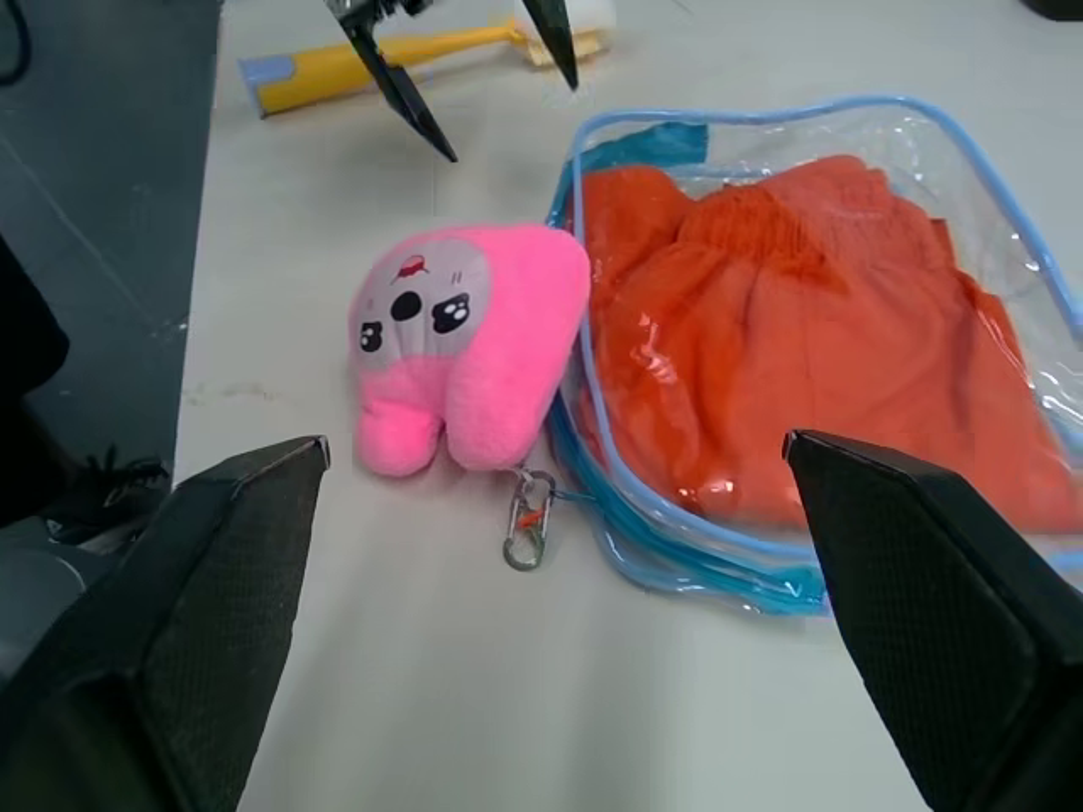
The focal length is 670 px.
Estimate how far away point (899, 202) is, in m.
0.307
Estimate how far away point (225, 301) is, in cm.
32.1
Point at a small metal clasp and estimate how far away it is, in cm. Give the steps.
Location: (527, 518)
Opposite edges: (520, 568), (538, 470)
Span in the image = √((538 − 520)² + (568 − 470)²) = 100 px
Actual span ≈ 3.5 cm
Depth = focal length × actual span / span in the image = 670 × 3.5 / 100 = 23.4 cm
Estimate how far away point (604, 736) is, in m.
0.180
